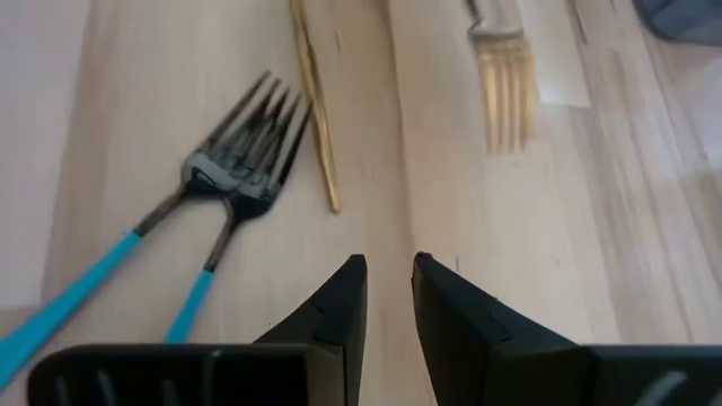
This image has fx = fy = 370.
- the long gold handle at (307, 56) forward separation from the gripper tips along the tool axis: 9.5 centimetres
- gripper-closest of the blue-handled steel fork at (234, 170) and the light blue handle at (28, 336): The blue-handled steel fork
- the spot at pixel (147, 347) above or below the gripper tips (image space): Below
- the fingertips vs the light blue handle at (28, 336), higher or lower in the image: Higher
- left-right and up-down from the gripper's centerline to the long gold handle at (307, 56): Left 3.6 centimetres and up 6.1 centimetres
